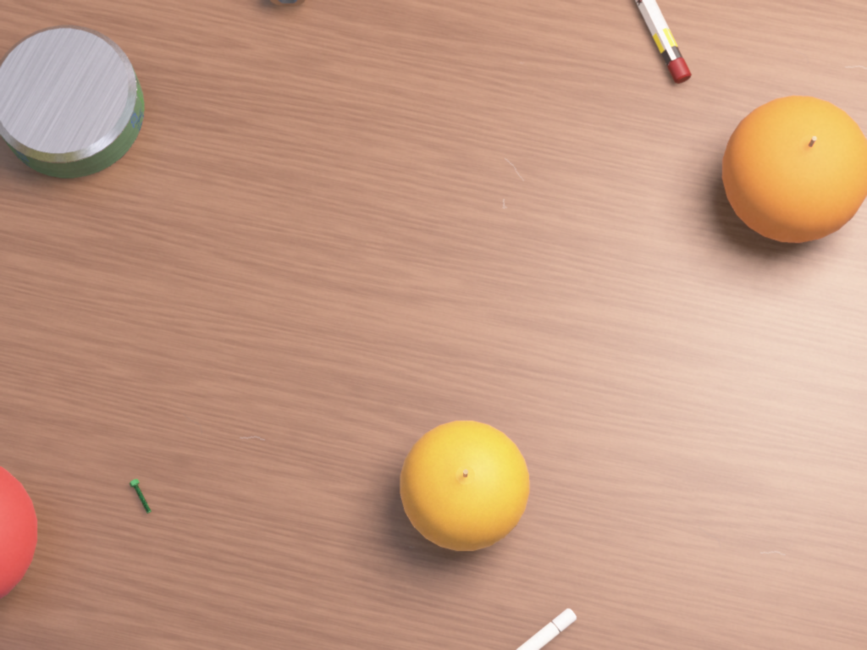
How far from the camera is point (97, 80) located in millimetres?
968

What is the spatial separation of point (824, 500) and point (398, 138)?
32.1 cm

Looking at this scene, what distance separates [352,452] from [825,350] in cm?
27.4

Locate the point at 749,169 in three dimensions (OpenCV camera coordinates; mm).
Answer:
(173, -85, 922)

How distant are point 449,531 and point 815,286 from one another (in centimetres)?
26.3

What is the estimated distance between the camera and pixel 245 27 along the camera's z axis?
1.01 metres

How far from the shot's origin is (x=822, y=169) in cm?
91.0

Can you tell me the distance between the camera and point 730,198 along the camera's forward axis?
3.106 ft

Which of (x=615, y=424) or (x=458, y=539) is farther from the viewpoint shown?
(x=615, y=424)

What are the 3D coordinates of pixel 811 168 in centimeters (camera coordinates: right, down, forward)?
(20.4, -8.5, 91.0)

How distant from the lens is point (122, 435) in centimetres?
95.0

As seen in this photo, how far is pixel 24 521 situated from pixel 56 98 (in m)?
0.25

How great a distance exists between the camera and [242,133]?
3.269ft

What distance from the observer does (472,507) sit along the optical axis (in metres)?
0.88

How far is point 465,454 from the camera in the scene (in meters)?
0.88

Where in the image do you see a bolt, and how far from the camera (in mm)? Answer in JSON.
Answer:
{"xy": [140, 494], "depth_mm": 938}

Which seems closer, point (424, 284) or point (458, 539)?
point (458, 539)

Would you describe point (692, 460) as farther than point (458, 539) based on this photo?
Yes
